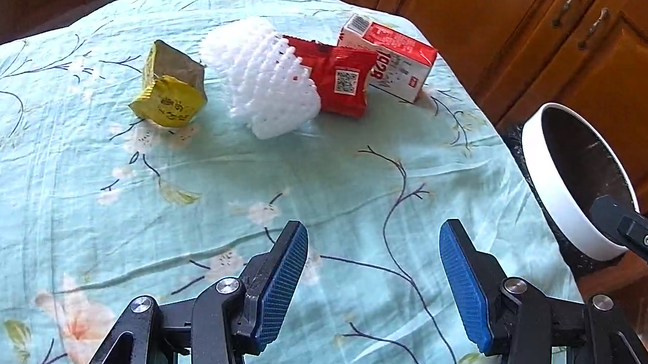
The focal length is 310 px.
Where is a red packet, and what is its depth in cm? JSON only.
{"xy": [339, 71], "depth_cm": 21.8}
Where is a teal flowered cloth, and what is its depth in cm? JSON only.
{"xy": [344, 359], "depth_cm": 13.8}
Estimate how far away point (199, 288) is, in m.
0.14
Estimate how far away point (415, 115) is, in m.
0.28
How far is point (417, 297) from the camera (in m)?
0.17
